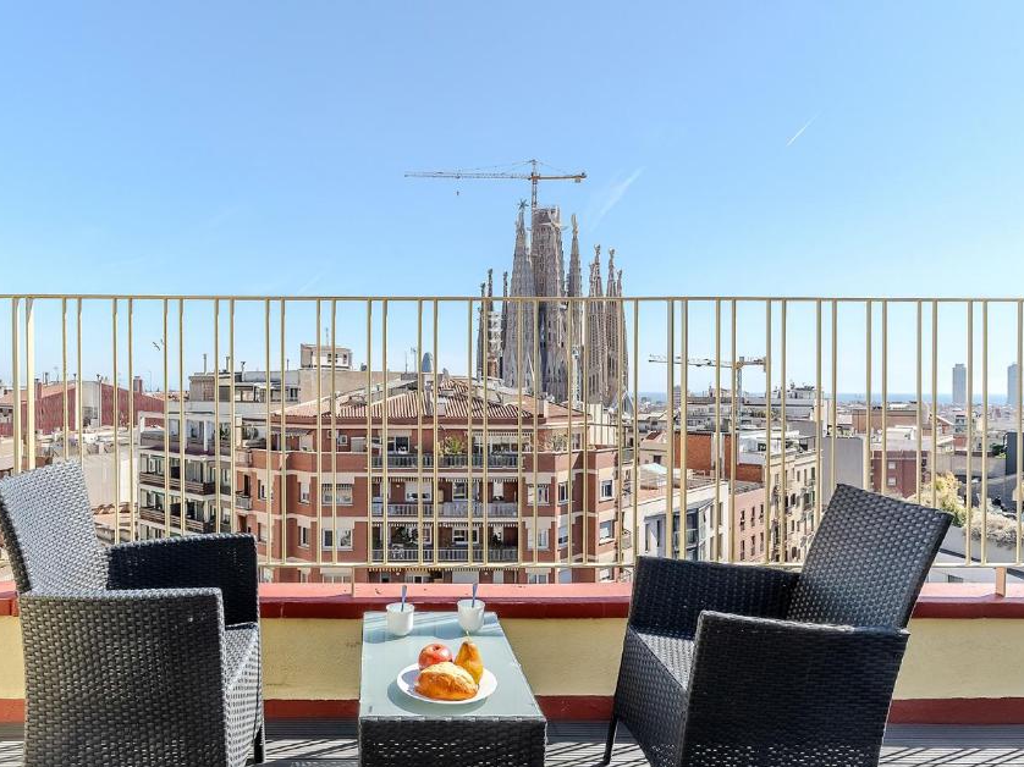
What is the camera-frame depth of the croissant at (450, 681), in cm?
151.7
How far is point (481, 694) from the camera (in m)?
1.583
